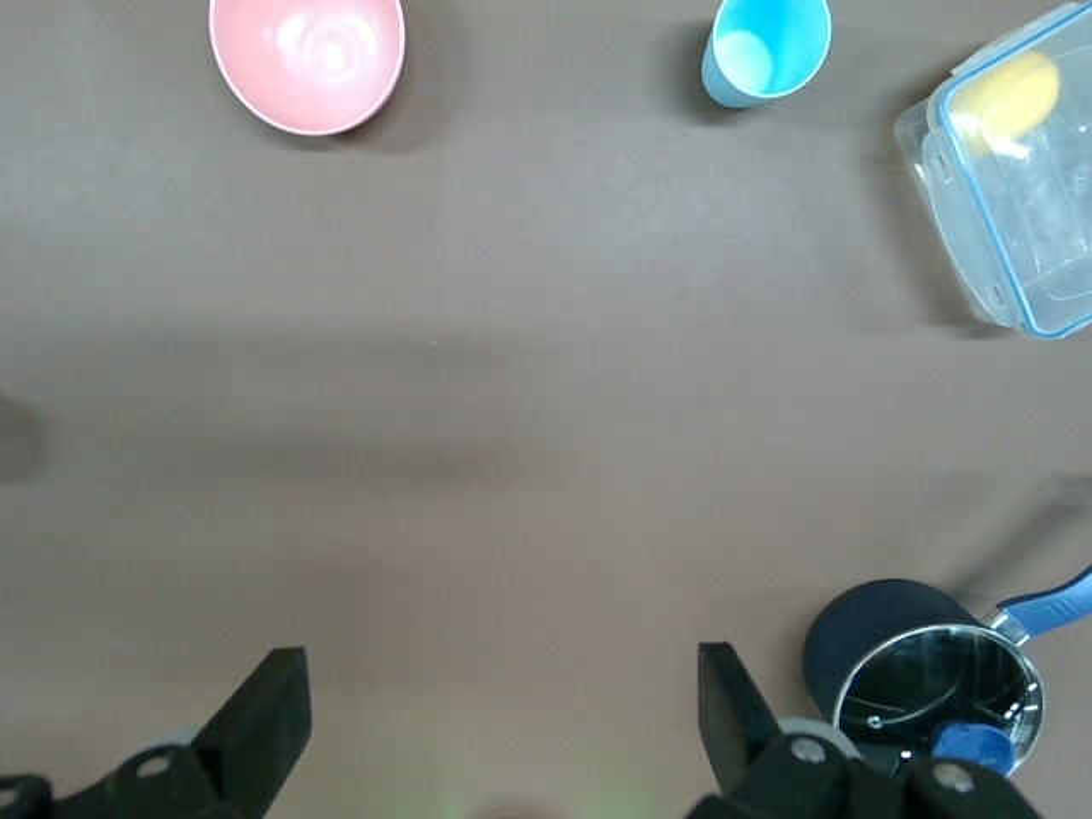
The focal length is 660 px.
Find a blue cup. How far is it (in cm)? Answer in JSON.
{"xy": [768, 46], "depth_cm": 49.1}
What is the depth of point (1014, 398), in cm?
55.9
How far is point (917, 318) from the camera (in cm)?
54.4
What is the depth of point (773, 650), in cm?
61.9
